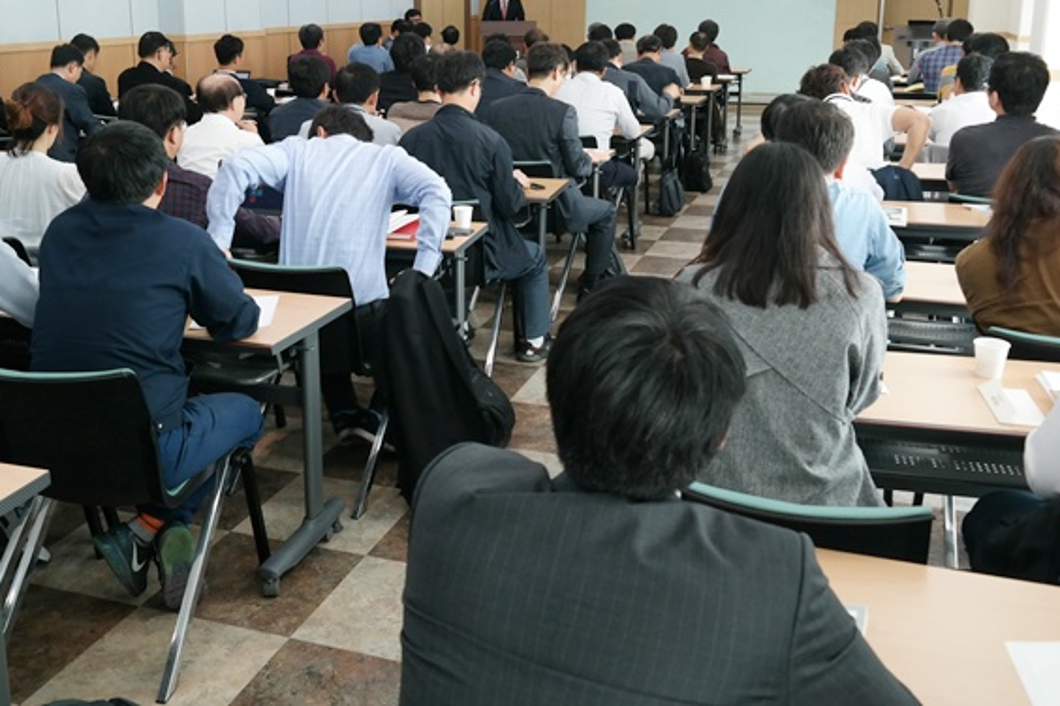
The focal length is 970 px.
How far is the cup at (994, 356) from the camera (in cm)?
218.7
